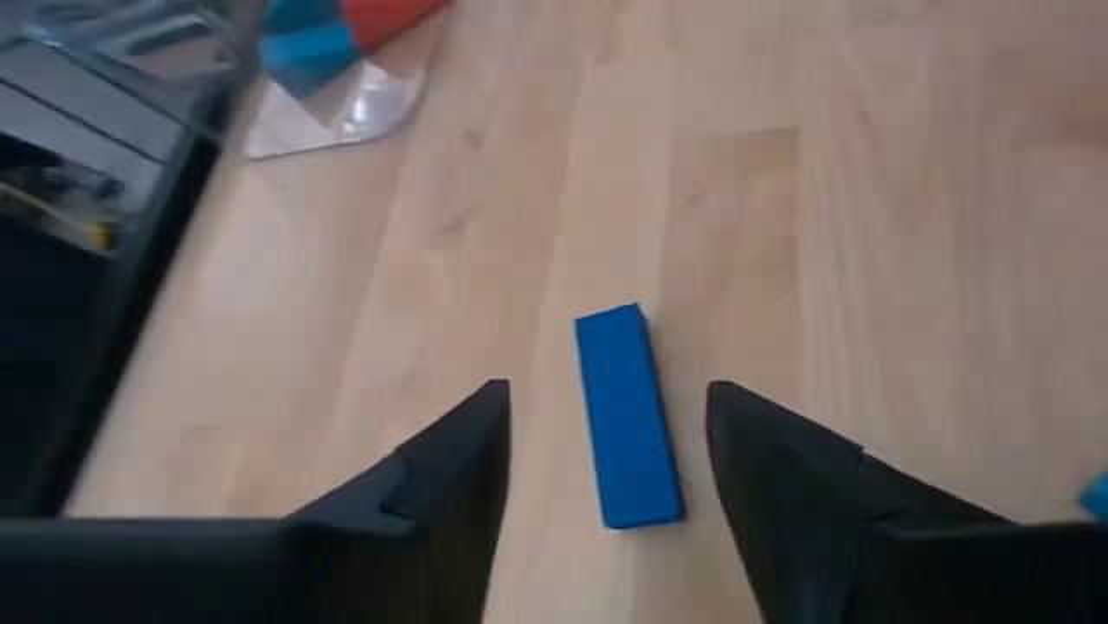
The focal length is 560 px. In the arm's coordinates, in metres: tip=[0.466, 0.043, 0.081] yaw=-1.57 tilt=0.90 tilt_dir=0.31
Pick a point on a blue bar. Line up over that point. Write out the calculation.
Blue bar: at (624, 416)
Where the gripper would land: (679, 486)
Offset right in the picture ~ -0.015 m
Offset up in the picture ~ 0.023 m
Picture right, in the arm's axes = (cos(yaw), sin(yaw)) = (cos(-1.57), sin(-1.57)) = (0.001, -1.000)
Picture up, in the arm's axes = (-sin(yaw), cos(yaw)) = (1.000, 0.001)
Move = offset right * picture right + offset up * picture up = -0.015 * (0.001, -1.000) + 0.023 * (1.000, 0.001) = (0.023, 0.015) m
New position = tip + move = (0.466, 0.043) + (0.023, 0.015) = (0.489, 0.058) m
Distance to move = sqrt(0.023**2 + 0.015**2) = 0.027 m
Lined up before moving (within 0.02 m)? 0.027 >= 0.02, so no
